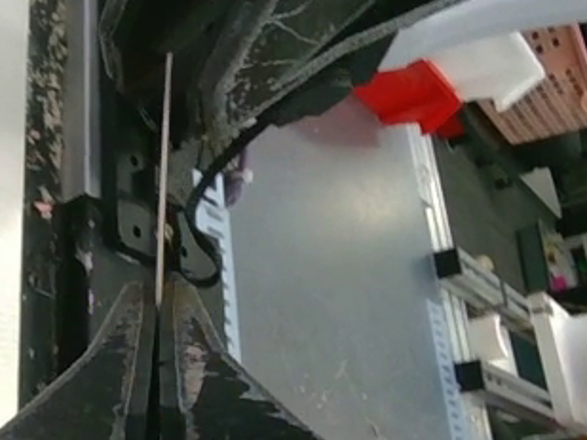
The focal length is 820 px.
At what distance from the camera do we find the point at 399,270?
770mm

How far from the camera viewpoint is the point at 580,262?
6.09 metres

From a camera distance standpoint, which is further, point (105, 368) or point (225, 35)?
point (225, 35)

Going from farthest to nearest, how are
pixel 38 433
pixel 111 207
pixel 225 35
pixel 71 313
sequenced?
pixel 111 207 → pixel 71 313 → pixel 225 35 → pixel 38 433

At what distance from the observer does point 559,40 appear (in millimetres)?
1195

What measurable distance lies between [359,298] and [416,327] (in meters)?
0.12

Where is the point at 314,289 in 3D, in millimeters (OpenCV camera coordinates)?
(12, 49, 598)

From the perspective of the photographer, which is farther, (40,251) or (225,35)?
(40,251)

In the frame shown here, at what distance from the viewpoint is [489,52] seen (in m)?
0.74

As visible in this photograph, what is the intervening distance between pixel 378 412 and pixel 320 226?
146 millimetres

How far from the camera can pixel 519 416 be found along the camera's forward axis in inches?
36.89

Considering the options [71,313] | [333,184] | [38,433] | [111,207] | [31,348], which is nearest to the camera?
[38,433]

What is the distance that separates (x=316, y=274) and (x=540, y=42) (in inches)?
29.18

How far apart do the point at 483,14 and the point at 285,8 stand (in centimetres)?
29.2

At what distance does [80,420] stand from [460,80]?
737mm

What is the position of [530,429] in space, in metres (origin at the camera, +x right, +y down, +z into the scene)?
(0.260, 0.234, 0.974)

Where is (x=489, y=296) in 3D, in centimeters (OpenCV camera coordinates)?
(20.7, 8.3, 93.7)

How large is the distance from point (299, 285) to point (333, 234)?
0.287 feet

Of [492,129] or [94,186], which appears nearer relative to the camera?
[94,186]

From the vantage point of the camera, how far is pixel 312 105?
1.325ft

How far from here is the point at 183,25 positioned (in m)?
0.13

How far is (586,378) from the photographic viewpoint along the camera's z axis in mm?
1039

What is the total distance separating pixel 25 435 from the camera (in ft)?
0.25
